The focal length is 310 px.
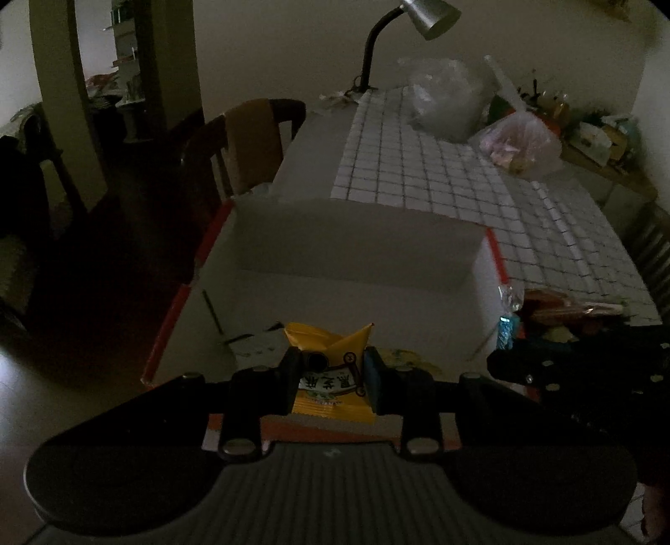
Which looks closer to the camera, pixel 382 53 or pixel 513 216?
pixel 513 216

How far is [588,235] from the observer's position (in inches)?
19.78

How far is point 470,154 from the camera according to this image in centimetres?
66.9

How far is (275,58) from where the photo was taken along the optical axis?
0.900 m

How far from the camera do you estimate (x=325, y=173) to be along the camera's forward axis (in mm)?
553

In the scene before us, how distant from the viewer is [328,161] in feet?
1.917

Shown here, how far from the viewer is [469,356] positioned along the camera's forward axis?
315 millimetres

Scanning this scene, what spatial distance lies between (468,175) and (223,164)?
0.623 m

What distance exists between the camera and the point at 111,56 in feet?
6.475

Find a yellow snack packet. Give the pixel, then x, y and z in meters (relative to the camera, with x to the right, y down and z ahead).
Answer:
(330, 392), at (-0.001, 0.054, 0.144)

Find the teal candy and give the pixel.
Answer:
(507, 330)

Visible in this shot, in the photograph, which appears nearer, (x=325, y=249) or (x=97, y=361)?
(x=325, y=249)

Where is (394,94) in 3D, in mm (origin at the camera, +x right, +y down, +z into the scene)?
(197, -586, 861)

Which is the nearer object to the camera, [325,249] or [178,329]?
[178,329]

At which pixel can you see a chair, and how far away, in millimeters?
(287, 109), 787 millimeters

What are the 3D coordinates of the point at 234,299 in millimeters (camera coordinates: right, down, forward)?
(-111, 24, 343)

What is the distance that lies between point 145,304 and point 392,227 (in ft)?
4.250

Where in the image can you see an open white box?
(356, 247)

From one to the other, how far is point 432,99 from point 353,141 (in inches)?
9.48

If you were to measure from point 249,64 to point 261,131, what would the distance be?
420 millimetres

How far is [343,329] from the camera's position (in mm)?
333
